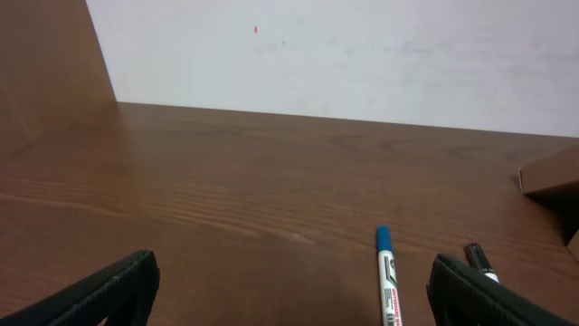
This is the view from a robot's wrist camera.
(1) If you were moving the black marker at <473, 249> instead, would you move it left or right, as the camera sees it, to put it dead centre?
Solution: left
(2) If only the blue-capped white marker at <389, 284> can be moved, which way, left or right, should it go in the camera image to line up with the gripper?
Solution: left
